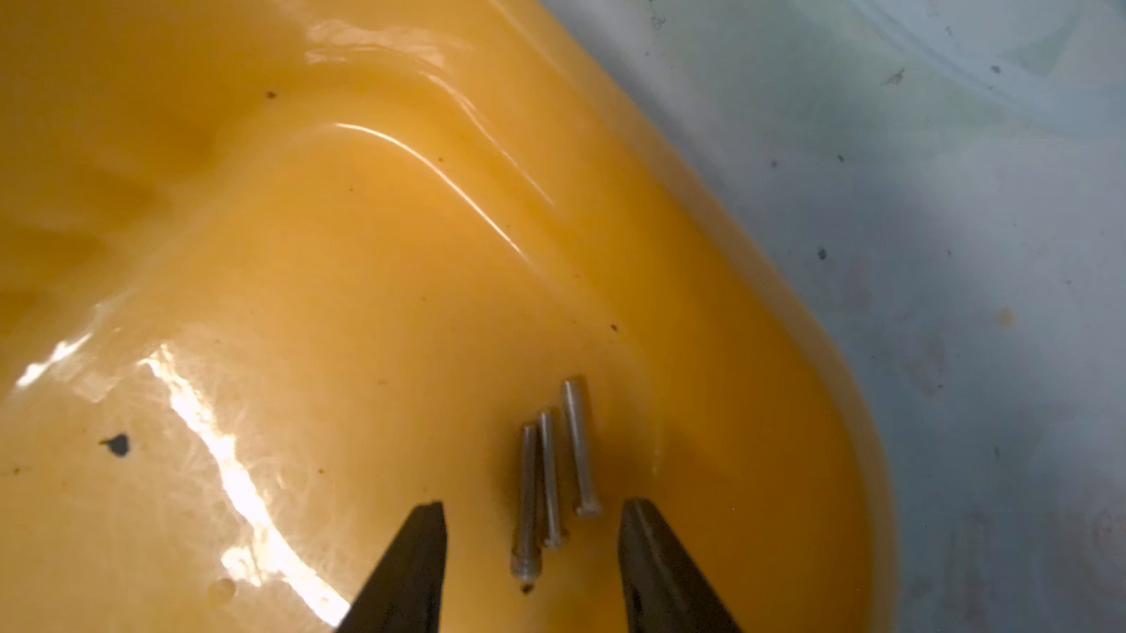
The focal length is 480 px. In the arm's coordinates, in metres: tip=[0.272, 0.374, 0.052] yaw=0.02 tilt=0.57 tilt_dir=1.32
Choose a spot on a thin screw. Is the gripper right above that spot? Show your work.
Thin screw: at (572, 389)
Spot straight below the gripper: (503, 465)
Error right in the image ≈ 0.018 m
Error up in the image ≈ 0.018 m
Image right, in the arm's axes = (cos(yaw), sin(yaw)) = (cos(0.02), sin(0.02)) = (1.000, 0.020)
Image up, in the arm's axes = (-sin(yaw), cos(yaw)) = (-0.020, 1.000)
Move = error right · image right + error up · image up = 0.018 · (1.000, 0.020) + 0.018 · (-0.020, 1.000) = (0.018, 0.018) m
New position = tip + move = (0.272, 0.374) + (0.018, 0.018) = (0.290, 0.392) m
Distance to move = √(0.018² + 0.018²) = 0.025 m
Lined up (within 0.02 m)? 0.025 ≥ 0.02, so no
